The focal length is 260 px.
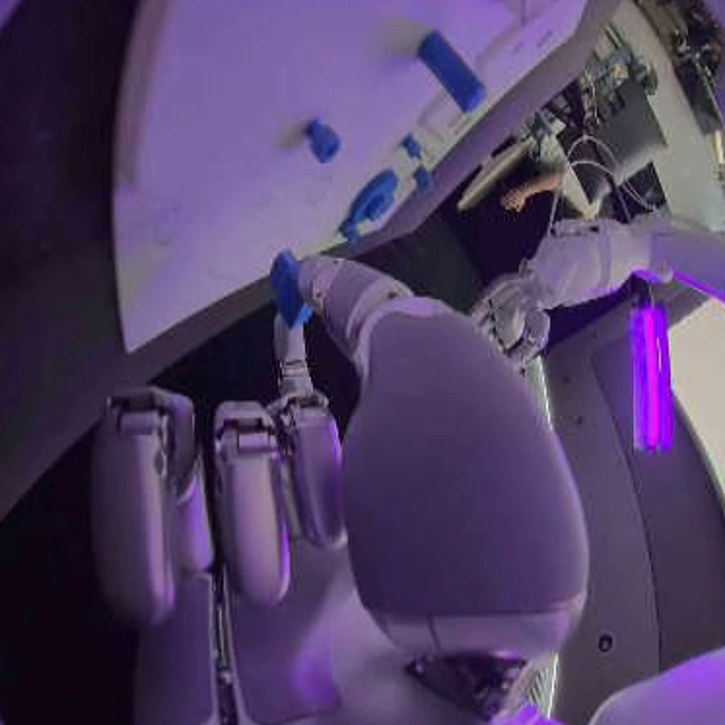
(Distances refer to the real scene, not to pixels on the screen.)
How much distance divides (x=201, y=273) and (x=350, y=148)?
12.4 centimetres

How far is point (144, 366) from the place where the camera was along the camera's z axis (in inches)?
7.08

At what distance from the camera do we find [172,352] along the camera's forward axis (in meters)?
0.209

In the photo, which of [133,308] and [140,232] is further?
[133,308]

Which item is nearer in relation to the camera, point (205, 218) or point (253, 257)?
point (205, 218)

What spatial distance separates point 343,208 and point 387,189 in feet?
0.166

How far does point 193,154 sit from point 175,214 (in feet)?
0.117

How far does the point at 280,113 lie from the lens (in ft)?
0.280

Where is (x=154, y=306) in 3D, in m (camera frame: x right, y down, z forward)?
(-0.128, -0.029, 0.130)

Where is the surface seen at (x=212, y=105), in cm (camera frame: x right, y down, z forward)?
(-4.6, -6.6, 6.0)

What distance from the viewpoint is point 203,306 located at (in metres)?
0.184

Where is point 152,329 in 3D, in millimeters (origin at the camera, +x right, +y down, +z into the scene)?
(-142, -20, 144)

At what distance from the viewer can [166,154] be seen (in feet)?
0.198

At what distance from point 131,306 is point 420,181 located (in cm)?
33.4

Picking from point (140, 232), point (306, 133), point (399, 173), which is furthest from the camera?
point (399, 173)

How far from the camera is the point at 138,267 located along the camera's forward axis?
0.097 meters

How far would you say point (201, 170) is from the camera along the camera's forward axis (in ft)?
0.254

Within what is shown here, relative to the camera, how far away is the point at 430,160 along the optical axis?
12.34 inches

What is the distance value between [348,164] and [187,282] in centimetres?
13.7

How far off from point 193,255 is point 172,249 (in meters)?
0.020

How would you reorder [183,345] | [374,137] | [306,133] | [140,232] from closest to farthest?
[140,232] → [306,133] → [374,137] → [183,345]

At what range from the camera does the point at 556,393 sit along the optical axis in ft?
6.947

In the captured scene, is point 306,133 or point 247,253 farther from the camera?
point 247,253
